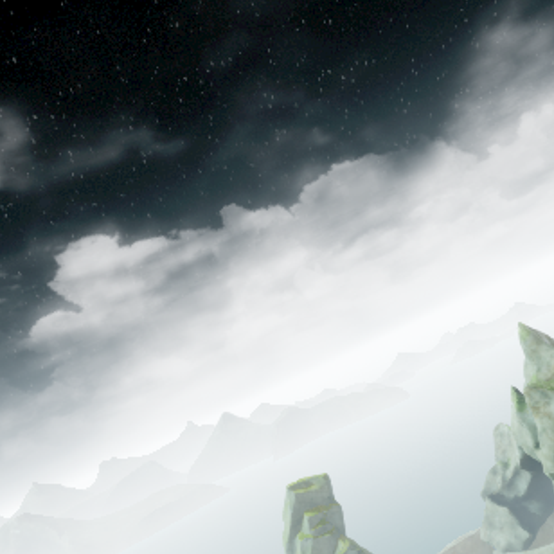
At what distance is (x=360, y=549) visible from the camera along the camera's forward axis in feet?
246

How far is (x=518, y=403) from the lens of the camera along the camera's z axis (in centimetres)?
7020

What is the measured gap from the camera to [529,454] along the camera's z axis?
2714 inches

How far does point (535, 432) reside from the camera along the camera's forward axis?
65.6 m
